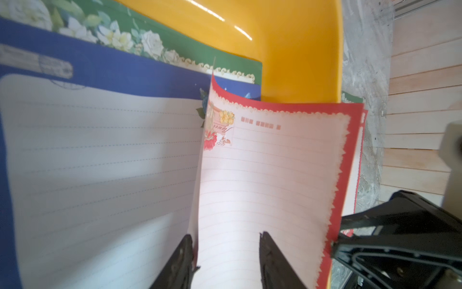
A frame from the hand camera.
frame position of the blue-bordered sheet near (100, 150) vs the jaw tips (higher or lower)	higher
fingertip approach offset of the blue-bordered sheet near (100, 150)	1.4 cm
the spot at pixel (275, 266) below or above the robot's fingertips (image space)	below
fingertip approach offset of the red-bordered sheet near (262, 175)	5.7 cm
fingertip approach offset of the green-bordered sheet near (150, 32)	5.4 cm
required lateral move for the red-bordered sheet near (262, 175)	right
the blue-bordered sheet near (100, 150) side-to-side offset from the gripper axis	left by 6.8 cm
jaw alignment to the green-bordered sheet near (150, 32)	left by 4.7 cm; up by 10.2 cm
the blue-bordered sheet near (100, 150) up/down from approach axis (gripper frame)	up by 4.8 cm
